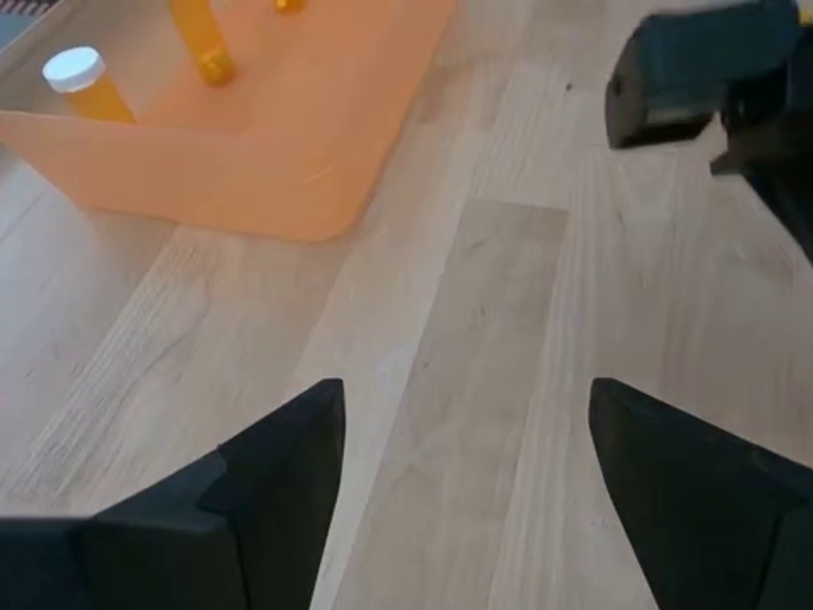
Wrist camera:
Would a leftward sideways sweep of the gripper, in the camera's view, be the direction that could clip the white cap at (75, 66)? Format: JSON
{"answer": "yes"}
If someone said the camera shows the white cap at (75, 66) on the gripper's left, would you agree or disagree? Format: JSON
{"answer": "agree"}
